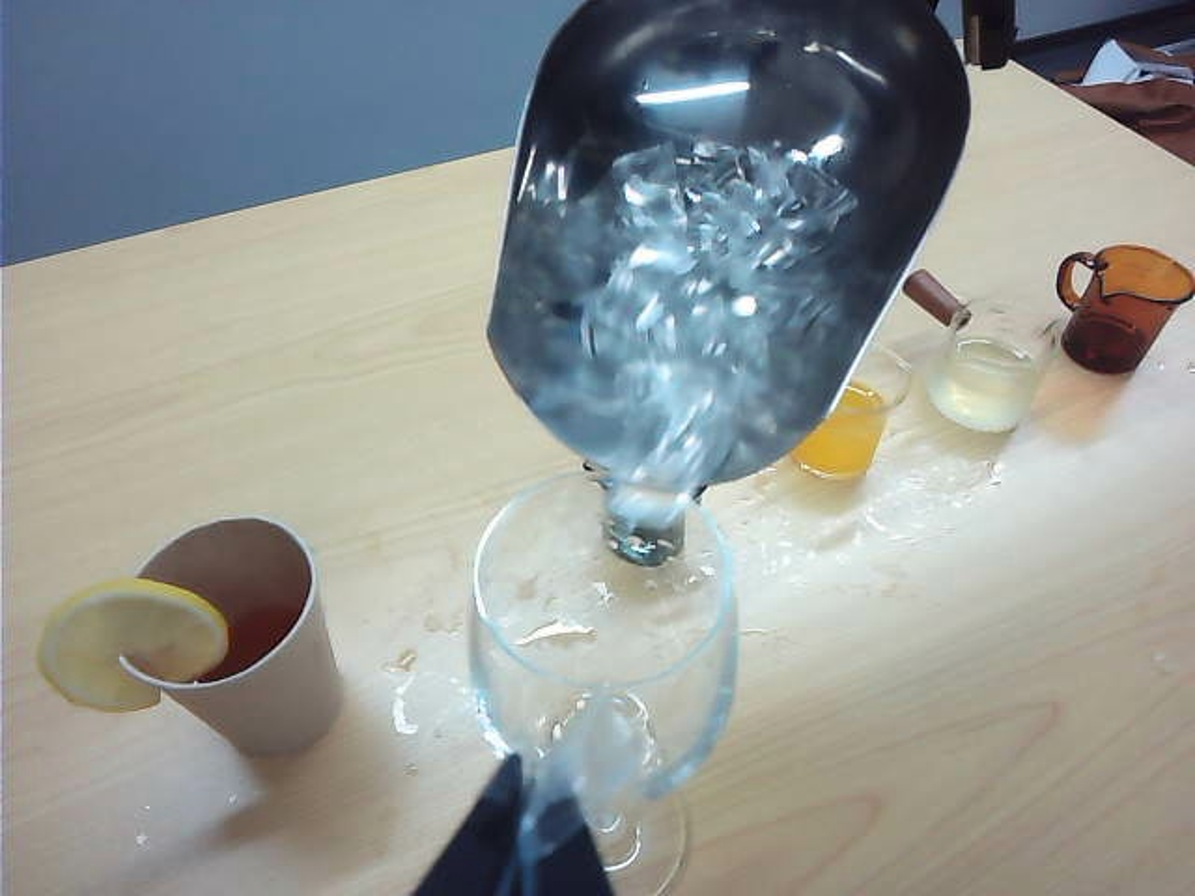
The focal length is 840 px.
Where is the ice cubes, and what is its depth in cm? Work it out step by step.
Pixel: (680, 310)
Opposite edges: (499, 280), (816, 333)
Apparent size = sqrt((816 - 499)**2 + (333 - 280)**2) = 321 px
Physical size ~ 8.4 cm
Distance from the camera = focal length * physical size / apparent size = 840 * 8.4 / 321 = 22.0 cm
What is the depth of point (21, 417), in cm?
51.7
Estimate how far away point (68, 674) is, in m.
0.31
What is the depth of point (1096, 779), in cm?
37.6
